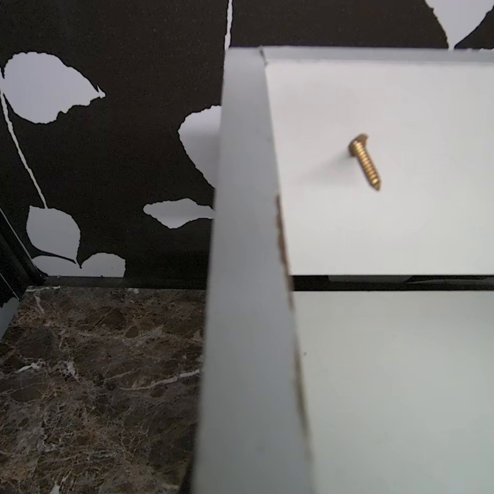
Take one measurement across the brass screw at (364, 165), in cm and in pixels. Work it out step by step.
Real size ≈ 1.5 cm
Edge pixels: (356, 137), (370, 184)
Apparent size = √((370 - 356)² + (184 - 137)²) = 49 px
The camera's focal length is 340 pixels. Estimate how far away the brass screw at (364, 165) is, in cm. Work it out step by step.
Distance = focal length · real size / apparent size = 340 · 1.5 / 49 = 10.4 cm
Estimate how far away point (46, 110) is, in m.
0.349
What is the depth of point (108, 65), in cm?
31.8
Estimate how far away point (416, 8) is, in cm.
28.4
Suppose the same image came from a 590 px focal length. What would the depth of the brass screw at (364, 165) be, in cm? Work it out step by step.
Distance = focal length · real size / apparent size = 590 · 1.5 / 49 = 18.1 cm
